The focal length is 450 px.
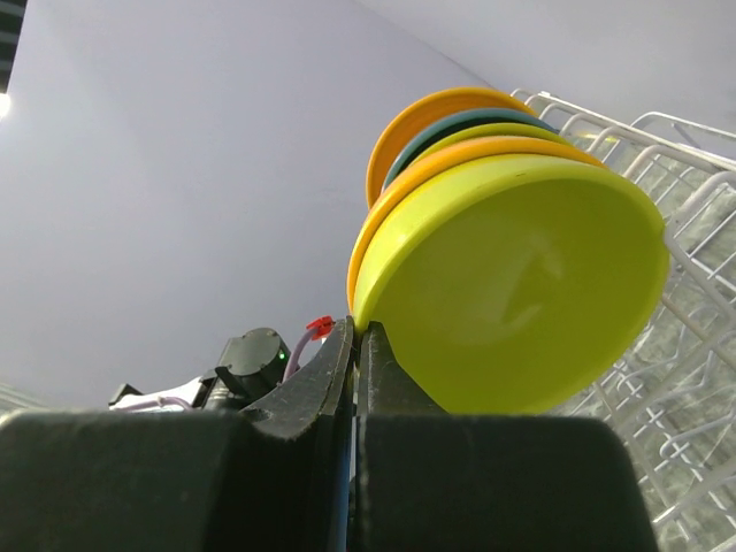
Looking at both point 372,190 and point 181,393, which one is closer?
point 372,190

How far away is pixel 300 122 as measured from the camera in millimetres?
824

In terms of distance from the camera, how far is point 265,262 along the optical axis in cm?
91.3

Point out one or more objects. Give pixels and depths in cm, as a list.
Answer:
- lime green bowl (518, 288): 18.3 cm

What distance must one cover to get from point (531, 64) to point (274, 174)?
484mm

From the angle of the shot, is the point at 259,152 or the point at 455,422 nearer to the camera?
the point at 455,422

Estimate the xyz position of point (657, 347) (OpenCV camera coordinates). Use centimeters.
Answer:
(25.0, 6.7, 40.0)

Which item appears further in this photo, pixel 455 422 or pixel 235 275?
pixel 235 275

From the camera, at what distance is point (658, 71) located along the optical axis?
41.9 centimetres

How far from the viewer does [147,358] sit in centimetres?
96.8

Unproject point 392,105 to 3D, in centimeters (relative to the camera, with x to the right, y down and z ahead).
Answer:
(2.9, -30.7, 82.4)

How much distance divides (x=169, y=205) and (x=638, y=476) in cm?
83.7

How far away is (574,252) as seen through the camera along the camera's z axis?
0.168 meters

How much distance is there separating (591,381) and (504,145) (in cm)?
9.9

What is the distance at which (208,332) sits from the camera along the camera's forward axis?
0.958 m

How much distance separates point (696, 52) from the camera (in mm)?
361

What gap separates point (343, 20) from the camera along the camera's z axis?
77.0 centimetres

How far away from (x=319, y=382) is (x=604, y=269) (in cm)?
12.3
